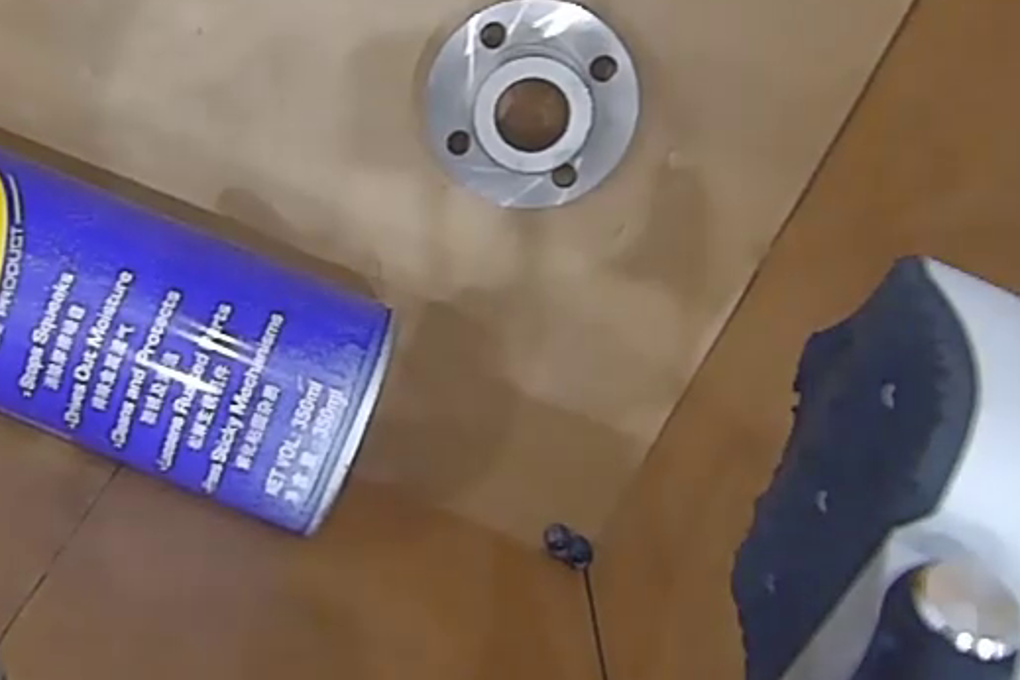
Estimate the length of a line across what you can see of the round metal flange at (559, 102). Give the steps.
Actual size ≈ 5.7 cm
Edges: (425, 102), (637, 102)
Size in the image = 637 − 425 = 212 px
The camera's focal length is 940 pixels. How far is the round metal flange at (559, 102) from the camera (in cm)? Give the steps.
Distance from the camera = focal length × actual size / size in the image = 940 × 5.7 / 212 = 25.3 cm
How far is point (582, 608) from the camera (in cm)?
27.5
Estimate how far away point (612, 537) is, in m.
0.29
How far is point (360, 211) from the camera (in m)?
0.28
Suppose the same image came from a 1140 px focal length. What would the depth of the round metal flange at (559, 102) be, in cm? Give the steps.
Distance from the camera = focal length × actual size / size in the image = 1140 × 5.7 / 212 = 30.7 cm
